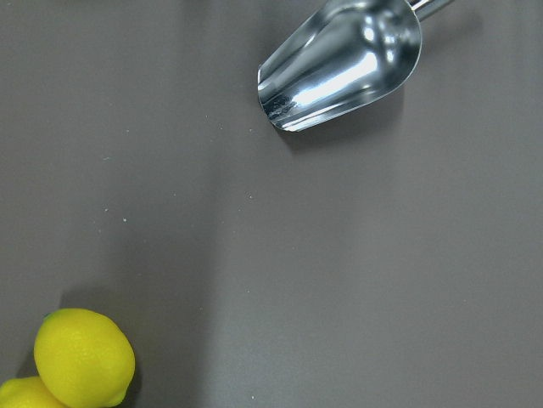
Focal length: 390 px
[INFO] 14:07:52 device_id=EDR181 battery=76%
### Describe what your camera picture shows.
A shiny metal scoop lies near the top of a plain grey surface, with two yellow lemons, one partly cut off, in the bottom left corner.

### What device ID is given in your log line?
EDR181

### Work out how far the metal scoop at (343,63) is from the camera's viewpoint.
0.345 metres.

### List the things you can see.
metal scoop, two lemons, grey surface

